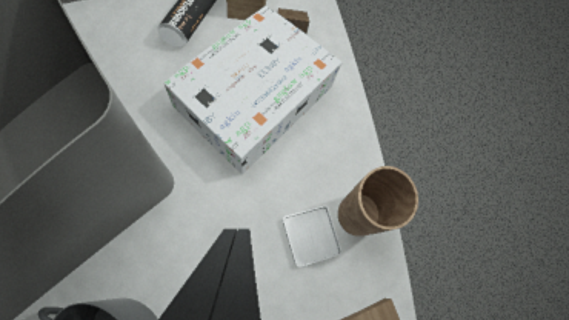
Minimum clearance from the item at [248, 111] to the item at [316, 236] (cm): 7.7
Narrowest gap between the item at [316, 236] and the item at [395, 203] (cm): 1.0
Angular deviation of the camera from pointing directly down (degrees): 19
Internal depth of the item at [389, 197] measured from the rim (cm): 10.2
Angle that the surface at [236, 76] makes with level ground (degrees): 0
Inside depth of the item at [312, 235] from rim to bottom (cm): 0.9
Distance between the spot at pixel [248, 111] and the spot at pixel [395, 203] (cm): 20.8
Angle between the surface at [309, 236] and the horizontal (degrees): 0
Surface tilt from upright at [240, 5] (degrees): 0
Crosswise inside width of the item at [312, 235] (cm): 5.6
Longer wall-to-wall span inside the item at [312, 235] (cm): 6.3
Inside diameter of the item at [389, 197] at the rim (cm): 6.3
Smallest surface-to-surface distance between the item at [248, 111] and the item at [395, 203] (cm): 11.5
